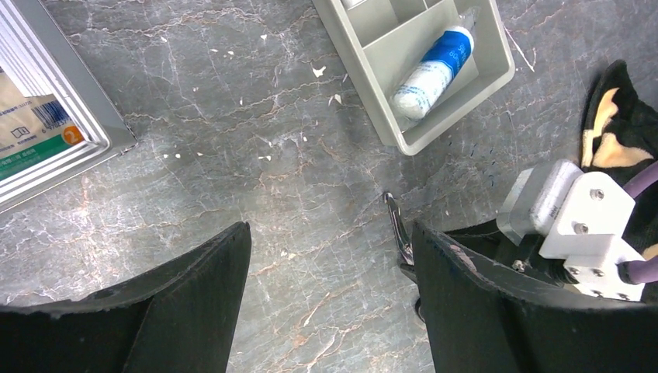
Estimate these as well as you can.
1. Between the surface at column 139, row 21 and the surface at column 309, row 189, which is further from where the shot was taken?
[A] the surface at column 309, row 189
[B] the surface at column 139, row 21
A
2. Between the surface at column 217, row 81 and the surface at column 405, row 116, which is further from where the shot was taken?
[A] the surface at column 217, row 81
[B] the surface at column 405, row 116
B
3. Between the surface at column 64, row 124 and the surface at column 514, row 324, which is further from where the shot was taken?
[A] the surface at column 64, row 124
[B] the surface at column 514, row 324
A
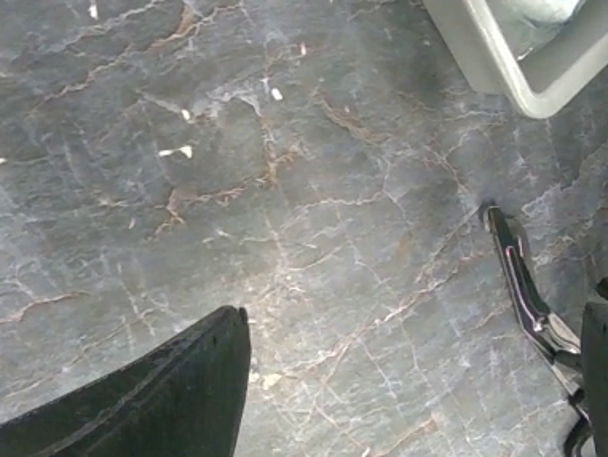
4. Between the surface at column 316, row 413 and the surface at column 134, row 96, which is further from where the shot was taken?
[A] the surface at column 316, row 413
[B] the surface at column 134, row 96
A
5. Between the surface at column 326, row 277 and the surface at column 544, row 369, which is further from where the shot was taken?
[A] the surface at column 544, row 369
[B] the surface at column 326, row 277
A
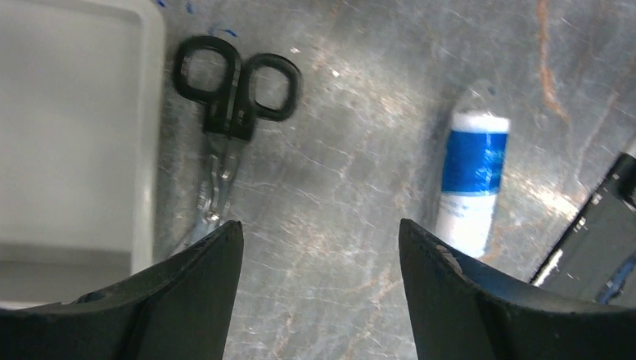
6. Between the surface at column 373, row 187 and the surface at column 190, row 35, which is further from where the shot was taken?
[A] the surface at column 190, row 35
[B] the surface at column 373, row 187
B
